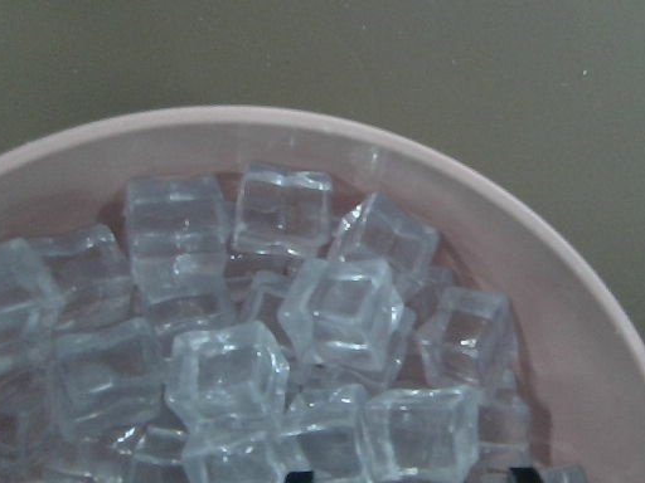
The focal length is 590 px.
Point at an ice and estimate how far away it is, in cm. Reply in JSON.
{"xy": [107, 369], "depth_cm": 15.6}
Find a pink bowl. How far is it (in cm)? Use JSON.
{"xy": [600, 400], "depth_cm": 21.0}
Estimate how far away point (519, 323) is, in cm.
21.0
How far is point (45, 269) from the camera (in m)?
0.15
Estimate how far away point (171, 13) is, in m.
0.21
